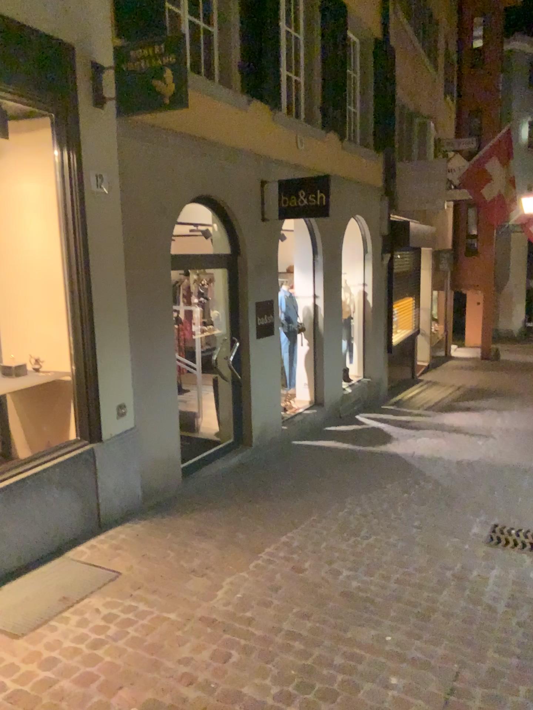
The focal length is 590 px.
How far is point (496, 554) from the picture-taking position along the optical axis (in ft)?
13.1

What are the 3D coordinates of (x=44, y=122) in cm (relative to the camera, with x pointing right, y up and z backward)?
(-148, 151, -394)

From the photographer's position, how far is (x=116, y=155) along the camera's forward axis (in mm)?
4332

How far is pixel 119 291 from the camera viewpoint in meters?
4.40

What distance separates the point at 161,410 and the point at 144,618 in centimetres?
205

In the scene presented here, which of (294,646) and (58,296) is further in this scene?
(58,296)

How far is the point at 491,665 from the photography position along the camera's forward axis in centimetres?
272

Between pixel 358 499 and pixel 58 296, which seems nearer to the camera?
pixel 58 296

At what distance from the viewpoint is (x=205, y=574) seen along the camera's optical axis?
11.7 ft

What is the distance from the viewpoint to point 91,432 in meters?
4.28

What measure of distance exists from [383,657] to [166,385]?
279 cm

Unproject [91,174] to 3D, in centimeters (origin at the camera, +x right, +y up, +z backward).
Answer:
(-121, 120, -411)

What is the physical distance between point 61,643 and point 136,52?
3622mm

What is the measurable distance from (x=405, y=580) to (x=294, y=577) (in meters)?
0.67

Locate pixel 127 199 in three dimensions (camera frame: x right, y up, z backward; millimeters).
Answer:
(-1054, 1130, -4512)

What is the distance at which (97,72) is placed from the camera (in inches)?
160

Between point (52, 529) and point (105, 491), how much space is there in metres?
0.52

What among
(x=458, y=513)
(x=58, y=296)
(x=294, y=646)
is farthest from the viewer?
(x=458, y=513)

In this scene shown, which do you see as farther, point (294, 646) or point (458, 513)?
point (458, 513)

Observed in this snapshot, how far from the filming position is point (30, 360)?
4.29 metres

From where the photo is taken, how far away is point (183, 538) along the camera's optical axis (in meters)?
4.09

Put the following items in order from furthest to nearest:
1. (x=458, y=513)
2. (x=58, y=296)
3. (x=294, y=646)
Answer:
(x=458, y=513) > (x=58, y=296) > (x=294, y=646)

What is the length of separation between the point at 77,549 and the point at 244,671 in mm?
1710
